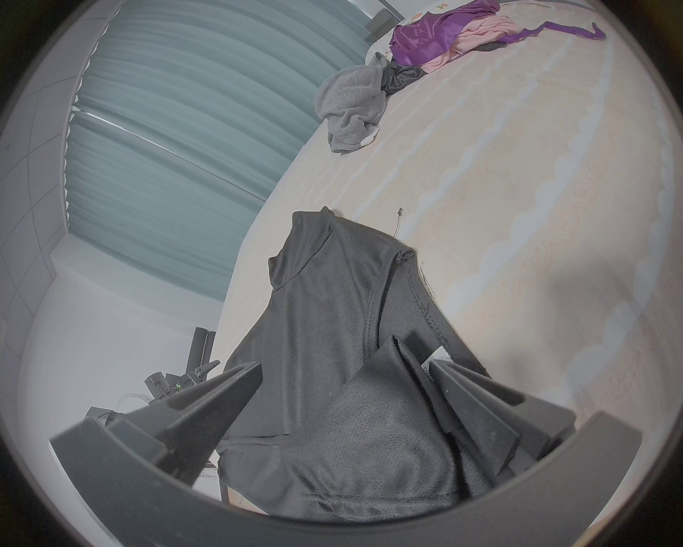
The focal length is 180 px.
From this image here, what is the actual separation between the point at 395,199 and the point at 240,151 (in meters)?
1.563

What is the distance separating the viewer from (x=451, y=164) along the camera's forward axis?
0.135m

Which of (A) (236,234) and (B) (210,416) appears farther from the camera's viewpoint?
(A) (236,234)

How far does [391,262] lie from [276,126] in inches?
60.67

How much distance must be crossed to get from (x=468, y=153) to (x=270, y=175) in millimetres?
1580

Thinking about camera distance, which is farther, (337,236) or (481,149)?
(337,236)

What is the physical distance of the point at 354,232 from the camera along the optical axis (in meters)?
0.188

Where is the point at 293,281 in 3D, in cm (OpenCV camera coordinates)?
(-7.1, 1.1, 27.1)

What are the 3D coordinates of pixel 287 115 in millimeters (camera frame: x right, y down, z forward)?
(-394, -1155, 1062)

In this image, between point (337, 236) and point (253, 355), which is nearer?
point (337, 236)

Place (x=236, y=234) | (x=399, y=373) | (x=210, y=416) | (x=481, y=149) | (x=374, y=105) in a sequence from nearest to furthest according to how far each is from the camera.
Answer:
(x=210, y=416), (x=399, y=373), (x=481, y=149), (x=374, y=105), (x=236, y=234)

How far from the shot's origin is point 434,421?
7.2cm

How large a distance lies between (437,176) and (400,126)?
0.150 m

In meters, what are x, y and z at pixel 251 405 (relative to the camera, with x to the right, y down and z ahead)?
(-0.148, 0.216, 0.245)

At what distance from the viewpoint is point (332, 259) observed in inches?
8.55

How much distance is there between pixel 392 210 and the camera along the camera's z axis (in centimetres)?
17.4

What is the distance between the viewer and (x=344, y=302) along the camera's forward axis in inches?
6.85

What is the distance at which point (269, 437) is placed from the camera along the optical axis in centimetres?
17.6

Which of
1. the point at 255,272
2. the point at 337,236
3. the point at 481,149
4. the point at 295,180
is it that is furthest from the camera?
the point at 295,180

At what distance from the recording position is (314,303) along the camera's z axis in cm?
21.0

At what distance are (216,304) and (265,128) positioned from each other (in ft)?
7.463

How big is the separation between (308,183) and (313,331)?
1.287 feet

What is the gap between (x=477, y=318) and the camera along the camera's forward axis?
88 mm
